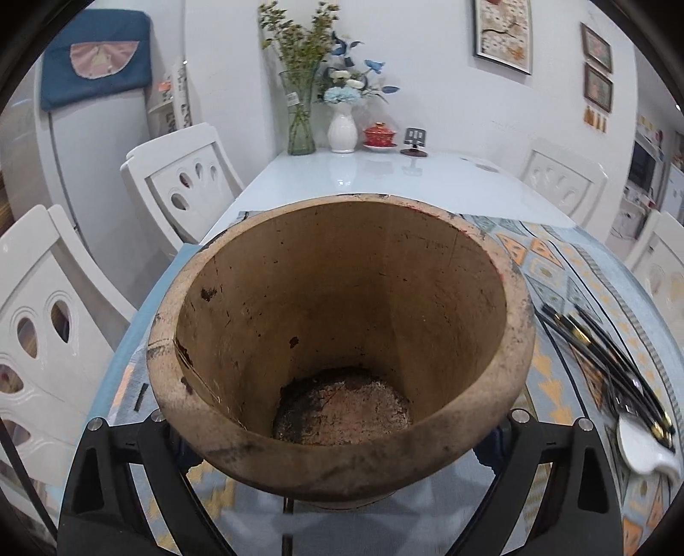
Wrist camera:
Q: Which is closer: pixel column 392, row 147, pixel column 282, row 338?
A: pixel column 282, row 338
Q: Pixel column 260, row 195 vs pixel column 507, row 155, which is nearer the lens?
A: pixel column 260, row 195
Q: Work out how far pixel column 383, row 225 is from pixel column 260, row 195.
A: approximately 17.8 inches
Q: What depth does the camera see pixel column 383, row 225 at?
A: approximately 3.8 inches
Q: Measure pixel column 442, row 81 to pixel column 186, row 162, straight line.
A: approximately 33.9 inches
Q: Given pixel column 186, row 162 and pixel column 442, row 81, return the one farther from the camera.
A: pixel column 442, row 81
